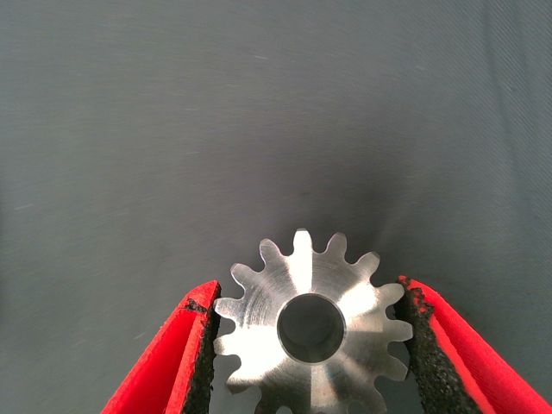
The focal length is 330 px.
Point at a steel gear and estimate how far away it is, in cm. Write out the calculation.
Position in the image: (311, 379)
Edges: (233, 321), (402, 321)
Apparent size = 402 - 233 = 169 px
Actual size ~ 4.0 cm
Depth = focal length * actual size / apparent size = 330 * 4.0 / 169 = 7.8 cm
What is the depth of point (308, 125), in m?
0.135
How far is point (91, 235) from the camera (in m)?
0.134
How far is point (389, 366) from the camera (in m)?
0.074
